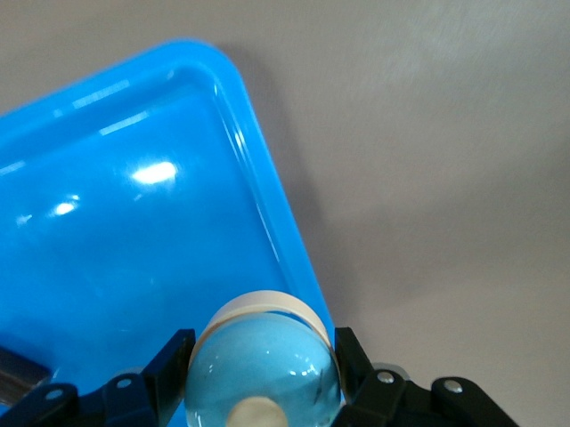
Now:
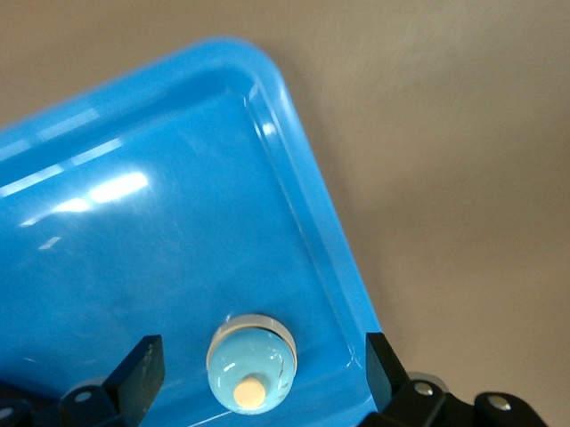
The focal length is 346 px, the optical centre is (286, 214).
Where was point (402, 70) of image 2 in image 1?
[373, 73]
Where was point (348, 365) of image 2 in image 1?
hidden
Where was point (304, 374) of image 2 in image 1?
hidden
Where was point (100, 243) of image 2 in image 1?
[83, 225]
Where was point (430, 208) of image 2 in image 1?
[398, 214]
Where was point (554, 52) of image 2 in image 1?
[539, 58]
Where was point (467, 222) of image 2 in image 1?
[436, 231]
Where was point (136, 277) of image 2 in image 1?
[115, 259]
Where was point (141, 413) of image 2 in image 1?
on the gripper
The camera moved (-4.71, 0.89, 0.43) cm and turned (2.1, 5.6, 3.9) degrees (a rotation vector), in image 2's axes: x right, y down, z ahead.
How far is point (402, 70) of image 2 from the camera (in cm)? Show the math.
Match in image 1: (373, 73)
Lens distortion: small
Corrected for the turn = (373, 73) rotated by (-2.1, -5.6, -3.9) degrees = (328, 86)
Shift in x = 328 - 402 = -74 px
Pixels from centre = 328 - 286 = 42 px
Depth = (focal length × move right - pixels from centre × move ahead) / shift = (346 × (-4.71) - 42 × 0.43) / (-74) = (-1629.66 - 18.06) / (-74) = -1647.72 / (-74) = 22.3 cm
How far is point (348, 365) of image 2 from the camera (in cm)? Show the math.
Match in image 1: hidden, so can't triangulate
Depth ≈ 26.1 cm
